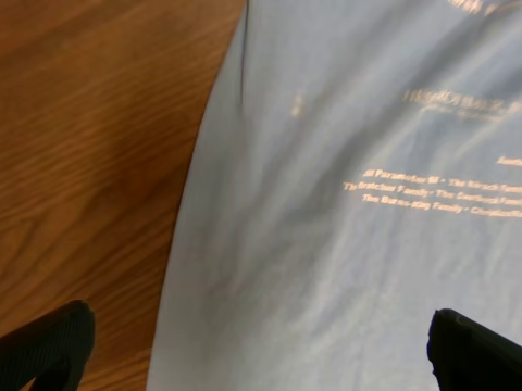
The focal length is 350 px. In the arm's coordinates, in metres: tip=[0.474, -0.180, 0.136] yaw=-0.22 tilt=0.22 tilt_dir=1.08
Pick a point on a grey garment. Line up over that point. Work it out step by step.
Grey garment: pixel (404, 142)
Going straight down, the gripper lands at: (249, 196)
Offset right in the picture ≈ 0.099 m
Offset up in the picture ≈ 0.035 m
Picture right, in the arm's axes = (cos(yaw), sin(yaw)) = (cos(-0.22), sin(-0.22)) = (0.976, -0.218)
Picture up, in the arm's axes = (-sin(yaw), cos(yaw)) = (0.218, 0.976)
Move = offset right × picture right + offset up × picture up = 0.099 × (0.976, -0.218) + 0.035 × (0.218, 0.976) = (0.104, 0.013) m
Goal = tip + move = (0.474, -0.180) + (0.104, 0.013) = (0.578, -0.167) m
Distance to move = √(0.104² + 0.013²) = 0.105 m
Already lined up (within 0.02 m)? 0.105 ≥ 0.02, so no
